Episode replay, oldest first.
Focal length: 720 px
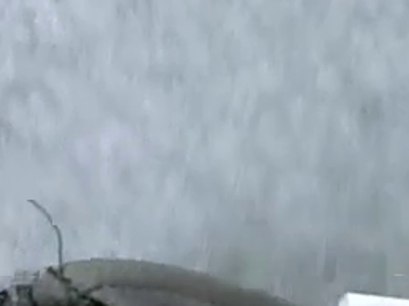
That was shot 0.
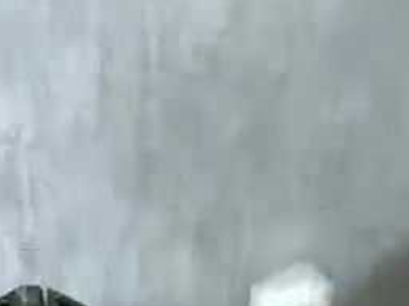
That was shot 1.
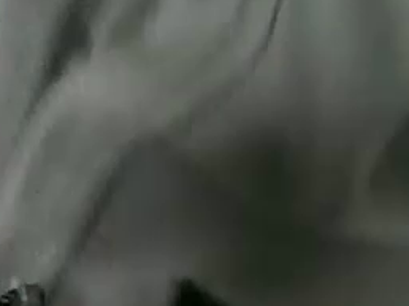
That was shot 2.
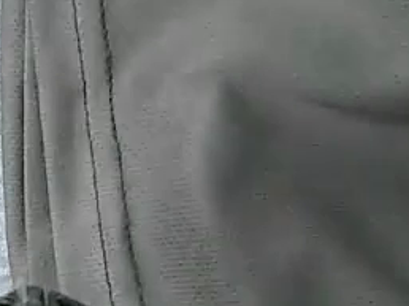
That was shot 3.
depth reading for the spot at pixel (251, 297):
16.2 cm
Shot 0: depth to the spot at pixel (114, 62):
28.6 cm
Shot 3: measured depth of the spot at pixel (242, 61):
15.6 cm
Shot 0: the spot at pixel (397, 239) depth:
28.2 cm
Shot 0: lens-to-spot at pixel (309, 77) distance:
29.8 cm
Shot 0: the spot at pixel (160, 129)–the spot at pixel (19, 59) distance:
6.2 cm
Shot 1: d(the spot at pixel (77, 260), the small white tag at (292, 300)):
5.4 cm
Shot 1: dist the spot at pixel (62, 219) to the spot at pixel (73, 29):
4.5 cm
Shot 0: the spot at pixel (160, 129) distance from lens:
28.1 cm
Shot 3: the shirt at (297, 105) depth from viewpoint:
16.1 cm
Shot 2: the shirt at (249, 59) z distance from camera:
13.6 cm
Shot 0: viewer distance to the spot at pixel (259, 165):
28.3 cm
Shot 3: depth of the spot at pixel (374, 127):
17.0 cm
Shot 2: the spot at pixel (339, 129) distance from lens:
14.4 cm
